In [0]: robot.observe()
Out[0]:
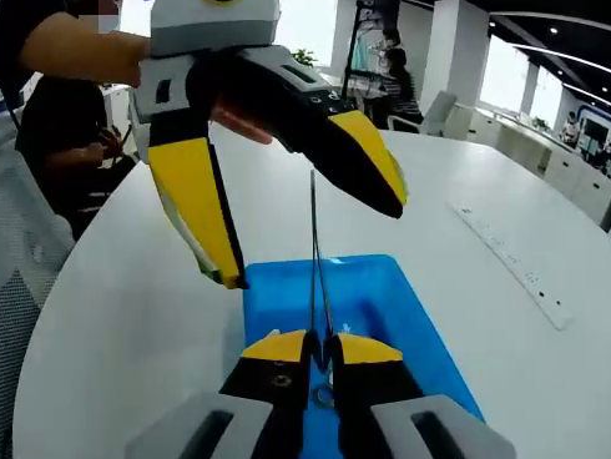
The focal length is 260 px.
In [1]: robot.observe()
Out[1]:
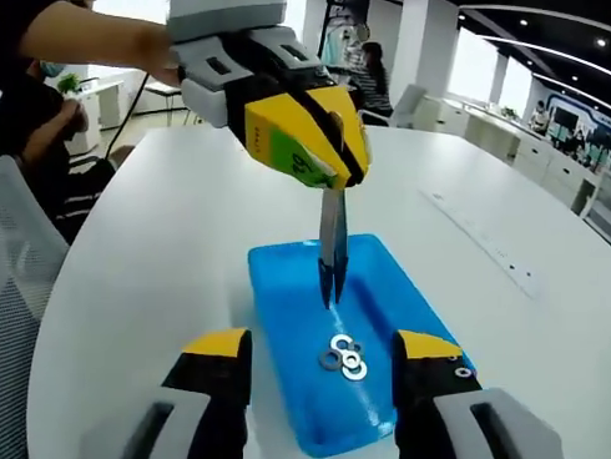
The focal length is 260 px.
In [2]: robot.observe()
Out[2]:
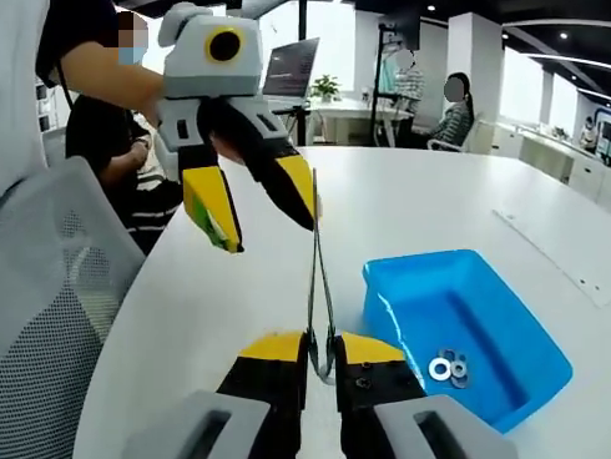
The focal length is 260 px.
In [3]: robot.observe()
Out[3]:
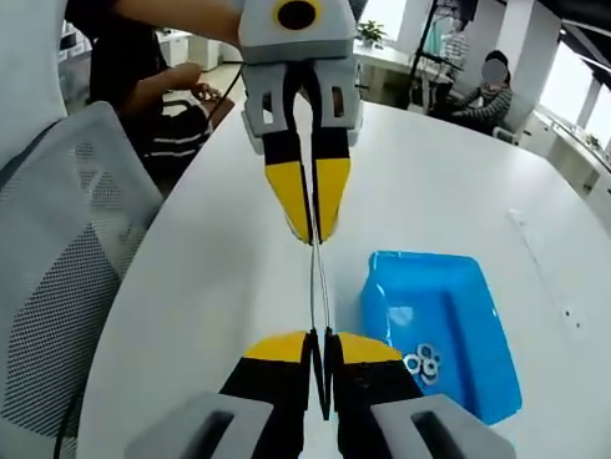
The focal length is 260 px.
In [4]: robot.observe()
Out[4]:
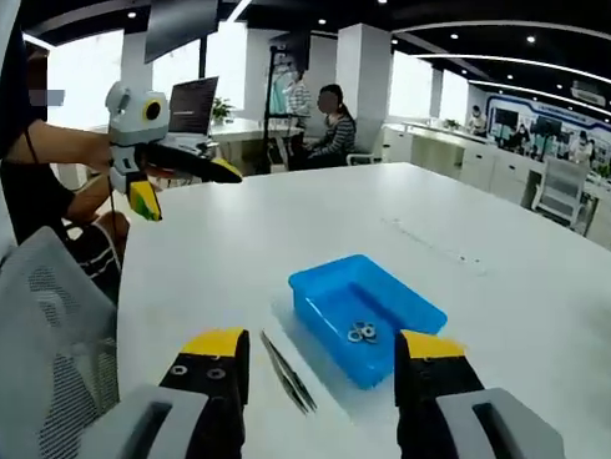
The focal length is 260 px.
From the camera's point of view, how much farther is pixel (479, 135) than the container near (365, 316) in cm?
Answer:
396.8
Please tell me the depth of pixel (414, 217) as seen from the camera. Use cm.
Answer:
63.1
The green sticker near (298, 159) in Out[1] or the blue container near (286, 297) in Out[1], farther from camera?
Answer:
blue container
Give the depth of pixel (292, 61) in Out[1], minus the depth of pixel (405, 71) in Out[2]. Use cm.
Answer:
-149.6
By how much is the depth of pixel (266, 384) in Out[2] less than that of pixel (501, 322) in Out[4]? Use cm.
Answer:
22.7
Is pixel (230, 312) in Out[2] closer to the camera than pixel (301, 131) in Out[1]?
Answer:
No.
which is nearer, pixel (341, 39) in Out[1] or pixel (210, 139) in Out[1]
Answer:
pixel (210, 139) in Out[1]
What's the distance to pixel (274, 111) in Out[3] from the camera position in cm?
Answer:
15.4
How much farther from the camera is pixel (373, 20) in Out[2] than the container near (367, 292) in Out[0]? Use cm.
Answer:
310.5
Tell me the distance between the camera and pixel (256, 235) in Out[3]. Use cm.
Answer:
29.5
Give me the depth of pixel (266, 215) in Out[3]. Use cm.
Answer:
31.9
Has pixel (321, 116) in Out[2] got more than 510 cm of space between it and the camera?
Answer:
No.
